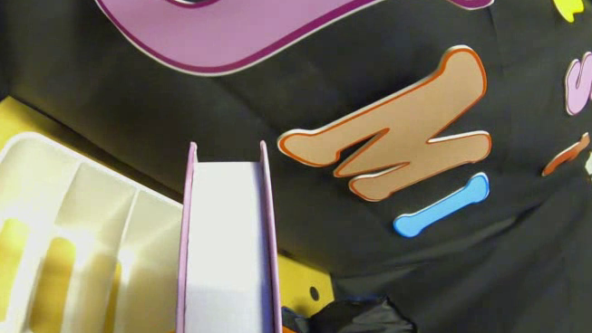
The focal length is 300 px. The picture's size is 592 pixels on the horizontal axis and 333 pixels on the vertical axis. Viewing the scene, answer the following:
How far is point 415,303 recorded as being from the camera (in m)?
1.02

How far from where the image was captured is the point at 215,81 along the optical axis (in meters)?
0.33

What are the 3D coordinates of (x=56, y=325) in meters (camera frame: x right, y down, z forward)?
(-0.327, 0.248, 0.242)

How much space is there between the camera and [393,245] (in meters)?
0.82

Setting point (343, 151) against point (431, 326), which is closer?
point (343, 151)

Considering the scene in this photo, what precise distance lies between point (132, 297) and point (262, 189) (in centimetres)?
40.1

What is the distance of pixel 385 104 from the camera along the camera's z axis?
0.36 metres

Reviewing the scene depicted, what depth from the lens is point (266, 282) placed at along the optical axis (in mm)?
100

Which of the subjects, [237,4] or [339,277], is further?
[339,277]

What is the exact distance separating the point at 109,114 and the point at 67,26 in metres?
0.16

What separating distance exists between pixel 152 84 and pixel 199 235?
0.959 feet

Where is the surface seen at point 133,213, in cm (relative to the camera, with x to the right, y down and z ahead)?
(-22.1, 6.9, 34.8)

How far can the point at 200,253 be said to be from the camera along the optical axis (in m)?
0.10

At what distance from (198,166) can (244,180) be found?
2.3cm

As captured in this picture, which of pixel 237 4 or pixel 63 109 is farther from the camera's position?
pixel 63 109

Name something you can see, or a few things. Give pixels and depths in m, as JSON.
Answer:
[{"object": "thick book", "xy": [228, 280], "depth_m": 0.098}, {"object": "schoolbag", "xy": [363, 326], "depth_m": 0.532}, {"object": "white bookshelf", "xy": [54, 262], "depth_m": 0.295}]

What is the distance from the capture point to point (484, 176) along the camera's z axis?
0.60m

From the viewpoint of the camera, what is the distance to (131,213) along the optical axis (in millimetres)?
328
